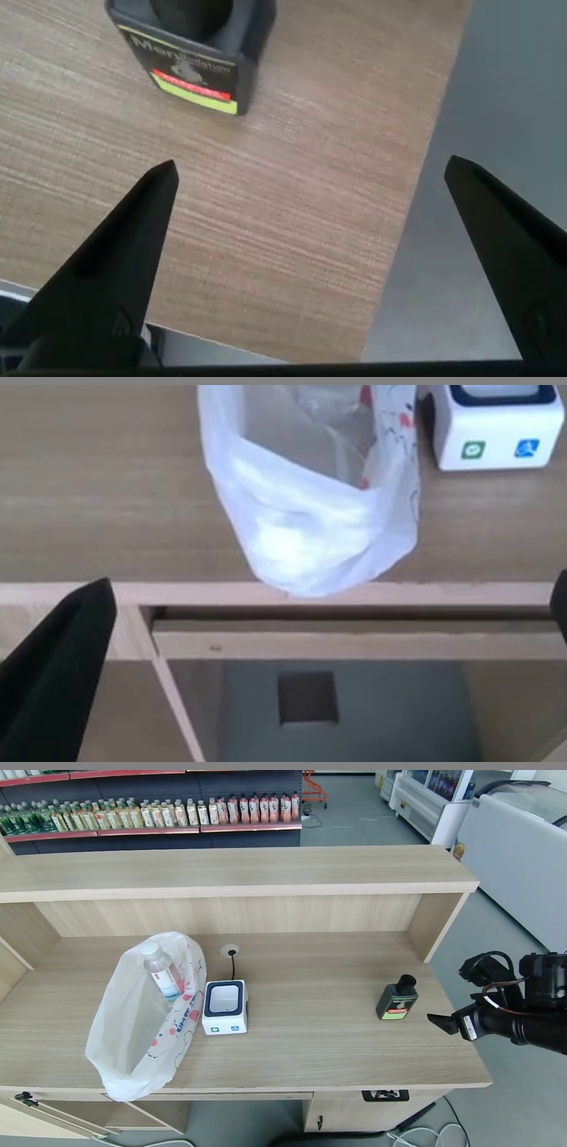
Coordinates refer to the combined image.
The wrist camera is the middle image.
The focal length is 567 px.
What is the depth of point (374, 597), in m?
0.426
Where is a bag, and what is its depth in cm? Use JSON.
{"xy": [314, 487], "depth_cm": 32.0}
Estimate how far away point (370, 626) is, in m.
0.504
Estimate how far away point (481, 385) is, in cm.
45.2
